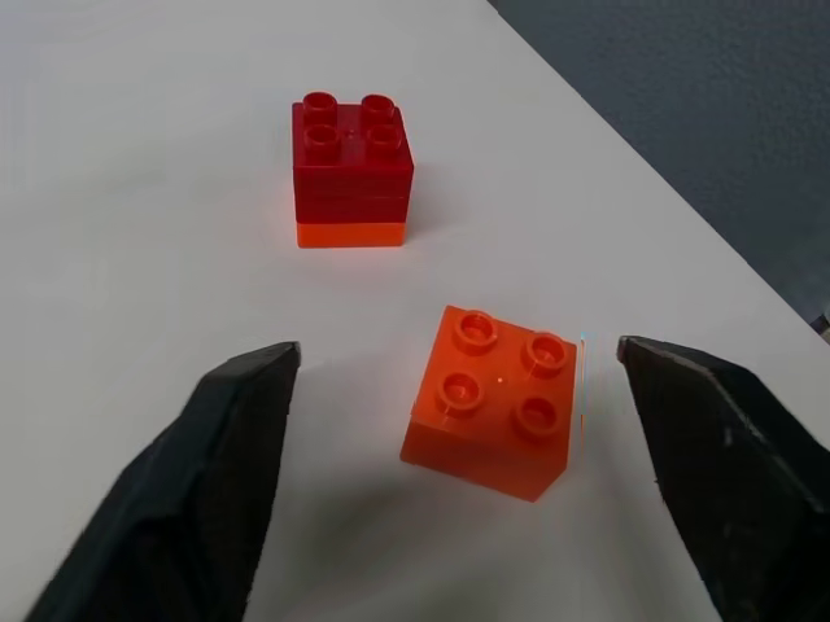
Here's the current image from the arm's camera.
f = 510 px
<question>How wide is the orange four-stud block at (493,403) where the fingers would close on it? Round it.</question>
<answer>Close to 3 centimetres.</answer>
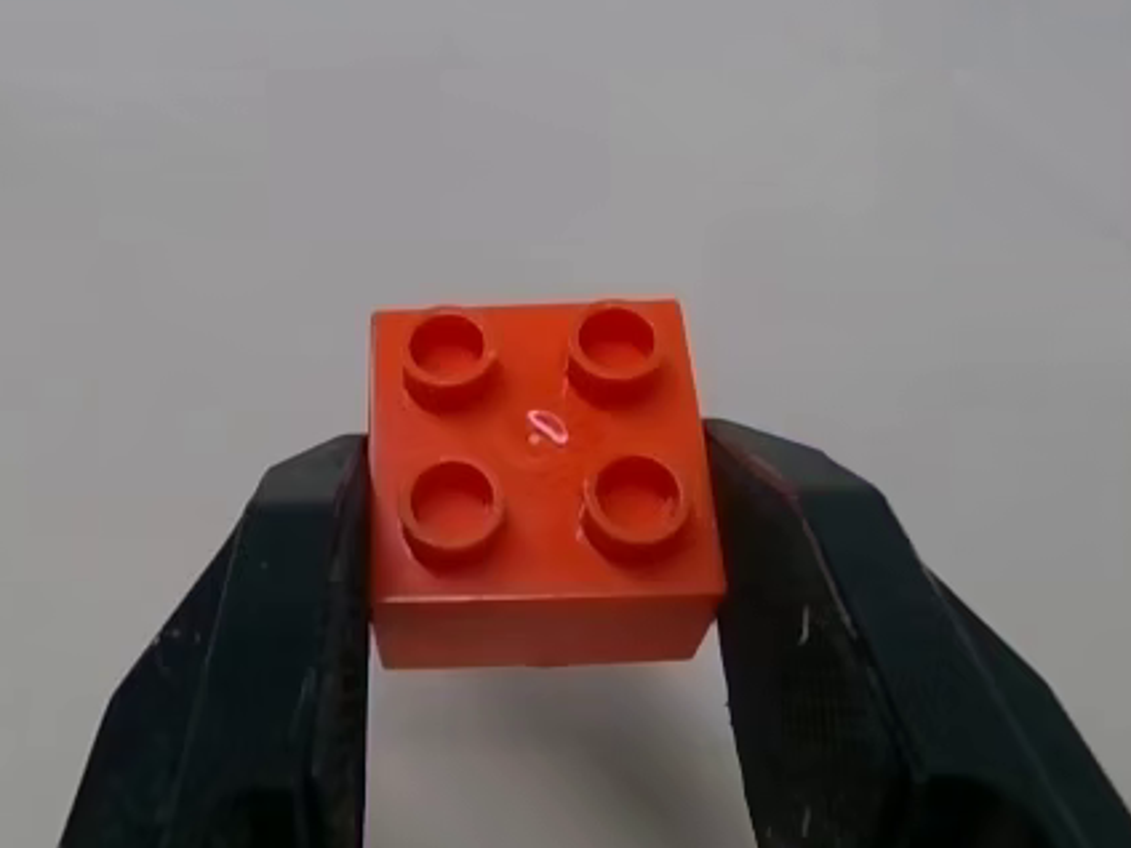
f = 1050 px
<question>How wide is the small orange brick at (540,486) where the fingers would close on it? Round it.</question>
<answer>Close to 3 centimetres.</answer>
